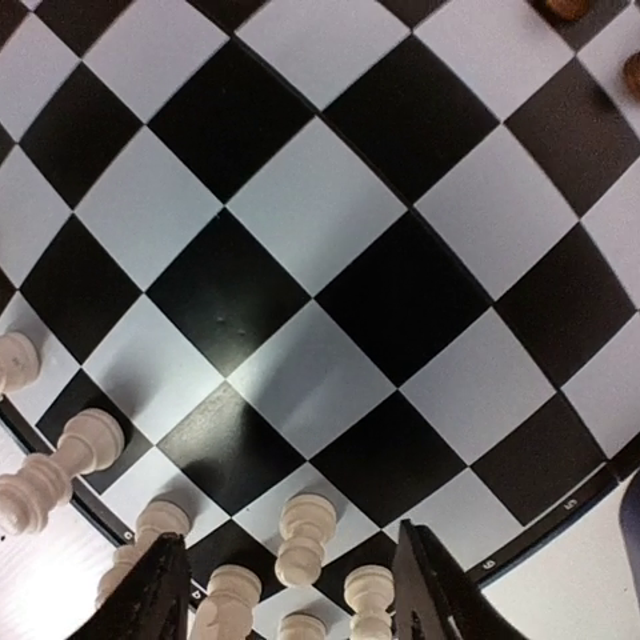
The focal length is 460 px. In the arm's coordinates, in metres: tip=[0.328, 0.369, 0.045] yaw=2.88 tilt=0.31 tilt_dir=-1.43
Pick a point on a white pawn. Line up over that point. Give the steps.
White pawn: at (304, 536)
Going straight down, the gripper lands at: (304, 489)
Error right in the image ≈ 0.001 m
Error up in the image ≈ -0.007 m
Image right, in the arm's axes = (cos(yaw), sin(yaw)) = (cos(2.88), sin(2.88)) = (-0.966, 0.259)
Image up, in the arm's axes = (-sin(yaw), cos(yaw)) = (-0.259, -0.966)
Move = error right × image right + error up × image up = 0.001 × (-0.966, 0.259) + (-0.007) × (-0.259, -0.966) = (0.001, 0.007) m
New position = tip + move = (0.328, 0.369) + (0.001, 0.007) = (0.329, 0.376) m
Distance to move = √(0.001² + 0.007²) = 0.007 m
Lined up already (within 0.02 m)? 0.007 < 0.02, so yes
